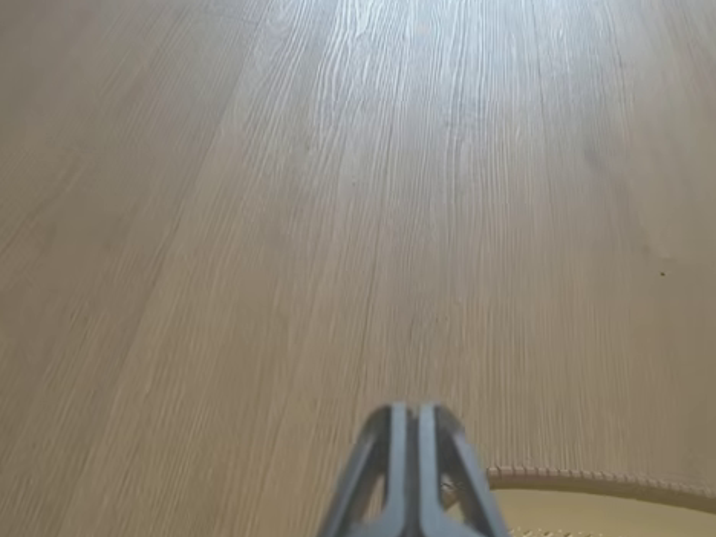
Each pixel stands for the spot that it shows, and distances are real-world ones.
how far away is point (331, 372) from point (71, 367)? That's roughly 20.4 cm.
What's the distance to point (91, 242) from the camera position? About 70.6 cm.
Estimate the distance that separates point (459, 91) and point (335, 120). Straight line: 17.8 cm.
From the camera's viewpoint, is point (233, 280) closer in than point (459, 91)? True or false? True
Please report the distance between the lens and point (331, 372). Close to 62.9 cm.
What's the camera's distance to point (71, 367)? I'd say 60.9 cm.
